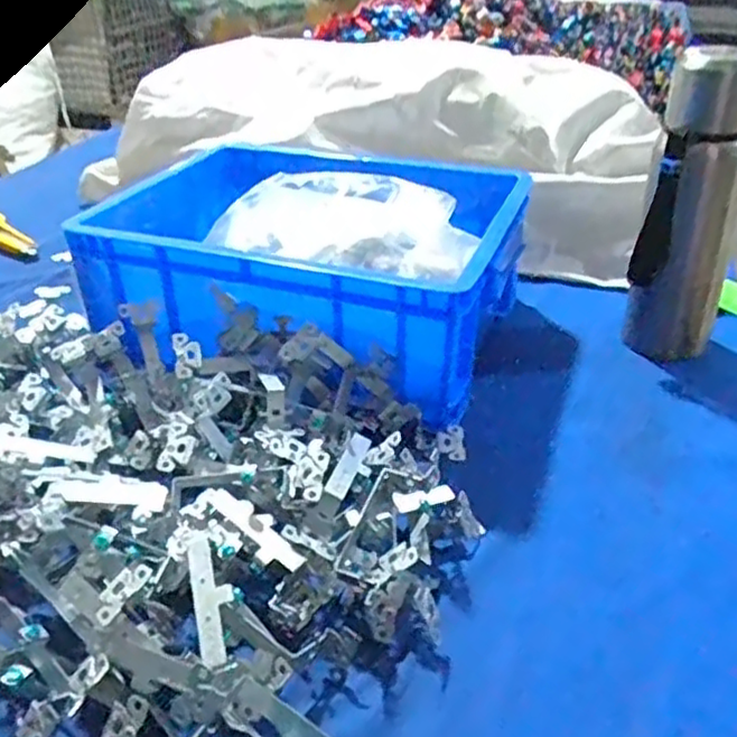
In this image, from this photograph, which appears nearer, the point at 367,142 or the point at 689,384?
the point at 689,384

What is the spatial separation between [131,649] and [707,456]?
0.42 metres

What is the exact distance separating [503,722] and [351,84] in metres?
0.73

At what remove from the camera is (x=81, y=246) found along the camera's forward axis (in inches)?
23.44

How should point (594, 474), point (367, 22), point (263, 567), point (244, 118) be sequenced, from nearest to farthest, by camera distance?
1. point (263, 567)
2. point (594, 474)
3. point (244, 118)
4. point (367, 22)

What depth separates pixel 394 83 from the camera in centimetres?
85.3

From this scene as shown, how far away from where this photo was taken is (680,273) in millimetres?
620

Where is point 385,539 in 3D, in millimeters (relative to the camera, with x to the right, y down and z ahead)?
(10, 103, 445)

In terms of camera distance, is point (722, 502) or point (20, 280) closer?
point (722, 502)

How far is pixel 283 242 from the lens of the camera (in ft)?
2.09

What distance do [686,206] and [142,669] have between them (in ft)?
1.68

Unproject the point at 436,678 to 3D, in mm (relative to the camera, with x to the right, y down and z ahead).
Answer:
(36, 164, 391)

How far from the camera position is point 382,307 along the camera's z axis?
0.52 meters

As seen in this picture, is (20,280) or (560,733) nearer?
(560,733)

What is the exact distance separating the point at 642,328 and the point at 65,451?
0.48 m

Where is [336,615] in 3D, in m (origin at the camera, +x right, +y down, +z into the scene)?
(-0.018, 0.142, 0.425)

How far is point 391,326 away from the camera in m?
0.53

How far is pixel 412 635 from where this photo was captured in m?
0.41

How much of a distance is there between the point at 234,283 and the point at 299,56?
0.45 metres

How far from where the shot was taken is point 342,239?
0.64 metres

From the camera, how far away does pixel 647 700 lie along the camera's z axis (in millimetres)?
387

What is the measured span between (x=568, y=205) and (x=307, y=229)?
29.8cm

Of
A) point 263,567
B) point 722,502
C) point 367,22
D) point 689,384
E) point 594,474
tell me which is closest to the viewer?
point 263,567
